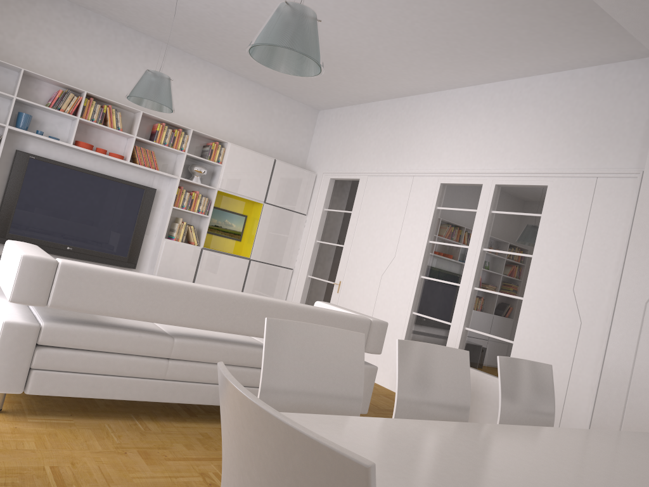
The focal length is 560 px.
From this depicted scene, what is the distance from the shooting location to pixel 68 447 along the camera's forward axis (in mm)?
2752

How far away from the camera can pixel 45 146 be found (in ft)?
21.7

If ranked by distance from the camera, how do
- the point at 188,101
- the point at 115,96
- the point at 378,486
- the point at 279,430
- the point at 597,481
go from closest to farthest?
the point at 279,430
the point at 378,486
the point at 597,481
the point at 115,96
the point at 188,101

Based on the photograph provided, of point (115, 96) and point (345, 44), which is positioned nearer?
point (345, 44)

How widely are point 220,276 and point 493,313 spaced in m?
3.81

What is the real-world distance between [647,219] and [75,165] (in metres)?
6.07

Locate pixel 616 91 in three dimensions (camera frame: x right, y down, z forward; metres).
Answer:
(2.54, -1.22, 4.88)

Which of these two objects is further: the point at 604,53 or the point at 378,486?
the point at 604,53

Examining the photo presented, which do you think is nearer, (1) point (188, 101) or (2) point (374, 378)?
(2) point (374, 378)

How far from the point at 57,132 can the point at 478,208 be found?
4.93m

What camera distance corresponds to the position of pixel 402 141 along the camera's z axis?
23.1 ft

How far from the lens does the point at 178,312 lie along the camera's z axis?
340 cm

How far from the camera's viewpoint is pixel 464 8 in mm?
4655

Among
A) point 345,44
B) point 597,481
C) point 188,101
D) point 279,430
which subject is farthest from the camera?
point 188,101

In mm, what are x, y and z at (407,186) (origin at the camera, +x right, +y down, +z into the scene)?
(1002, -548, 6759)

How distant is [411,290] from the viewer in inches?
248

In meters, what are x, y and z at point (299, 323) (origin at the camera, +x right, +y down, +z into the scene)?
(-0.10, 0.35, 2.16)

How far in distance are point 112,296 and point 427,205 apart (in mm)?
4069

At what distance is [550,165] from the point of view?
5.24m

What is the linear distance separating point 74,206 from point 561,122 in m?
5.49

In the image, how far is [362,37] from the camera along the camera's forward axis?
5716mm

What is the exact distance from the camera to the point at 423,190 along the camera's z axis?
21.4 ft

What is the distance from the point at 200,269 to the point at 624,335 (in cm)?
512
